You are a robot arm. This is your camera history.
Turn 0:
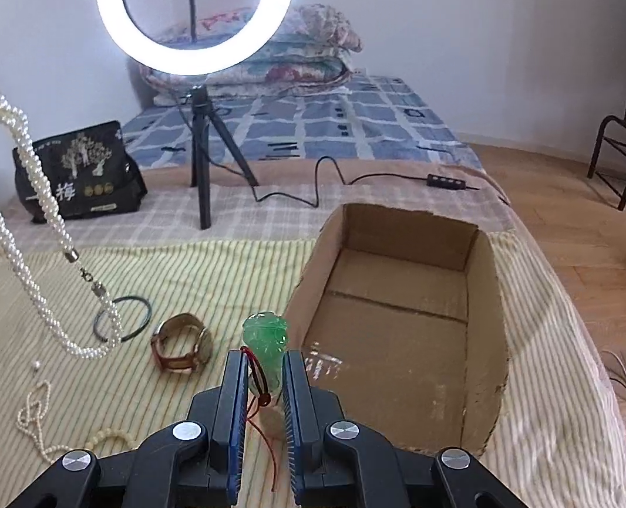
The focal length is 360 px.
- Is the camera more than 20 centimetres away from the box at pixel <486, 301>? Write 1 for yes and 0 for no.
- 1
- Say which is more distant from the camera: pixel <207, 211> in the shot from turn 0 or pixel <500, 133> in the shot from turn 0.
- Pixel <500, 133> in the shot from turn 0
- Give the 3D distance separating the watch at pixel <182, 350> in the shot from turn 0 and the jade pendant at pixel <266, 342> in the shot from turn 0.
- Around 21.4 centimetres
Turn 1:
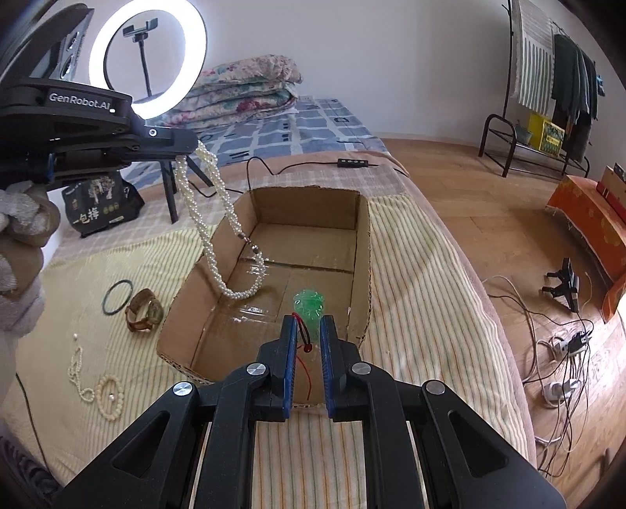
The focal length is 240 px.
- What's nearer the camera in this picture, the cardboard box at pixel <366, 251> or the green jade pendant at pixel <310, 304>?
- The green jade pendant
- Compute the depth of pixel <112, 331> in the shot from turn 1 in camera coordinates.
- Around 24.8 centimetres
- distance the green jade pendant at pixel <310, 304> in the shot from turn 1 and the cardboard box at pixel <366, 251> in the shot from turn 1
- Around 11.9 centimetres
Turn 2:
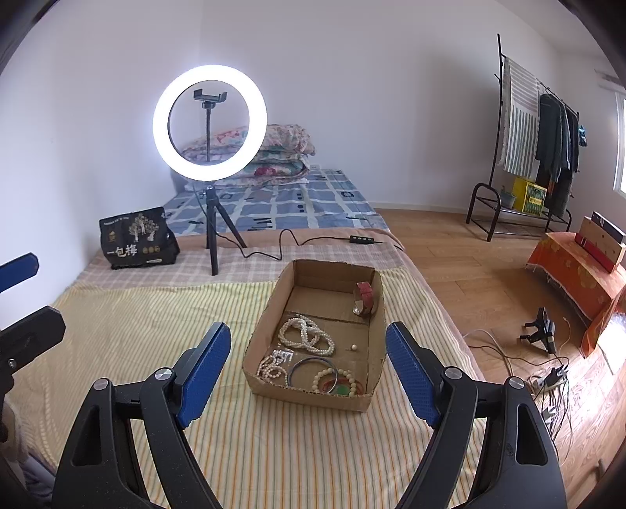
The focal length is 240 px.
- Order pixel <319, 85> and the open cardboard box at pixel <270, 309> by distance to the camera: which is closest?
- The open cardboard box at pixel <270, 309>
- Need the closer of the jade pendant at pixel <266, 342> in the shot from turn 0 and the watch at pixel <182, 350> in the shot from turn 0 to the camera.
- The jade pendant
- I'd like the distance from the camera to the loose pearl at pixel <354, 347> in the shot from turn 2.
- Around 35.0 centimetres
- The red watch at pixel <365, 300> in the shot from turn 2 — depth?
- Around 37.7 centimetres
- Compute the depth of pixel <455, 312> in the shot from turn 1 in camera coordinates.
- Around 23.6 centimetres
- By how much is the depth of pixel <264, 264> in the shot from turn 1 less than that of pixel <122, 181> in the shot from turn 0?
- 19.8 centimetres
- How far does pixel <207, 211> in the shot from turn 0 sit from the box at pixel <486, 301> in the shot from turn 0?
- Around 37.7 centimetres
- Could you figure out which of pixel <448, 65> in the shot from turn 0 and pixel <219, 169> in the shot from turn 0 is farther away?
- Pixel <448, 65> in the shot from turn 0
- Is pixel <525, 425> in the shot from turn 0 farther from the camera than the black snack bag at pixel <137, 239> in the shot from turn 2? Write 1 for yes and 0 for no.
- 0
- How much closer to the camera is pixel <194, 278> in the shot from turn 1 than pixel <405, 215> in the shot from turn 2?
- 148.9 centimetres
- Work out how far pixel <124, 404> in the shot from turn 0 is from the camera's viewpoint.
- Around 26.4 centimetres
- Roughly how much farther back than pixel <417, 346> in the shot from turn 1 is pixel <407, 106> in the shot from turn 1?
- Around 110.9 centimetres
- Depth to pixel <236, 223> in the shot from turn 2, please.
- Around 80.7 centimetres
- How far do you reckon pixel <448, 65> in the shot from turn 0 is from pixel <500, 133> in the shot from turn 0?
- Around 45.6 centimetres
